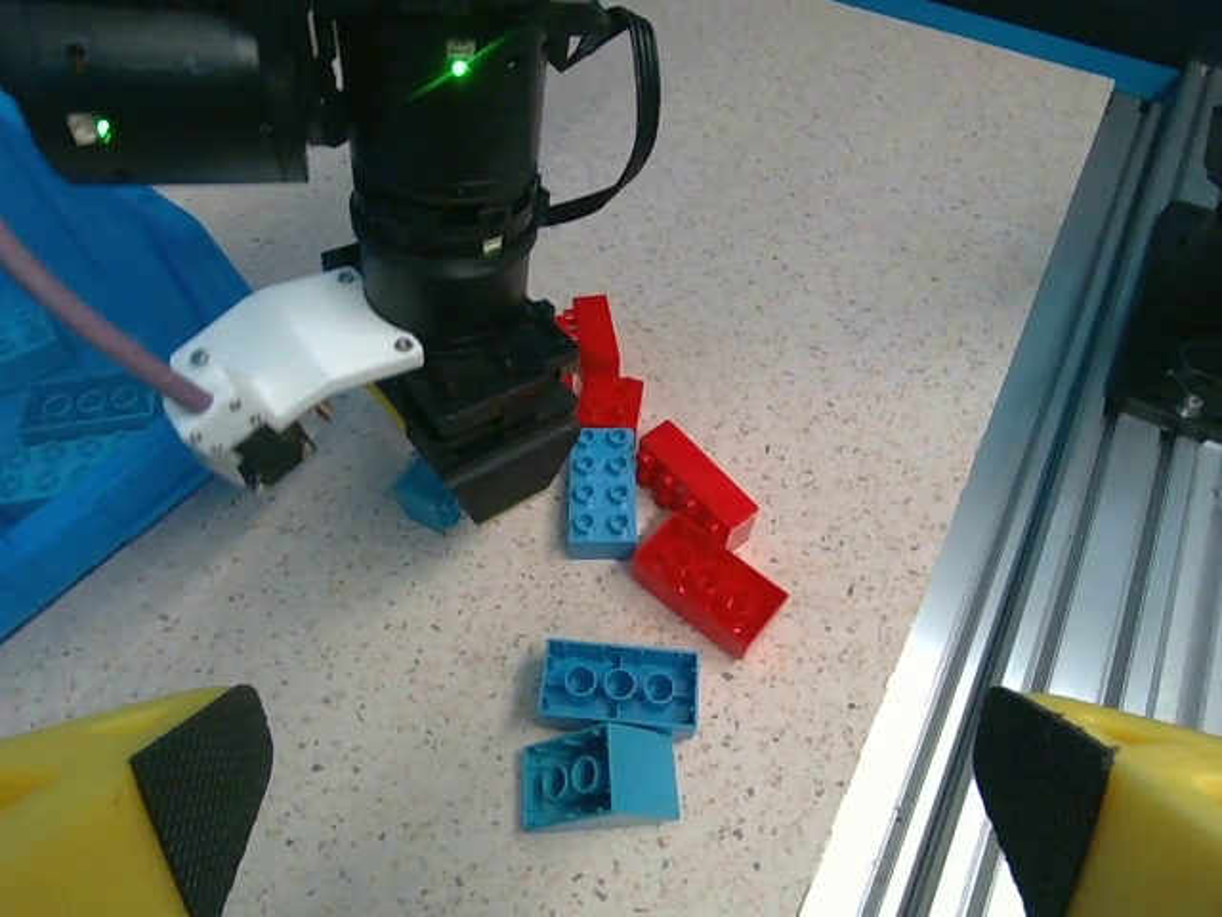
Left/right direction to push the blue tray at (73,457) to the blue brick at (608,774): right.
From the camera's view, relative to the blue tray at (73,457), the red lego at (697,577) is on the right.
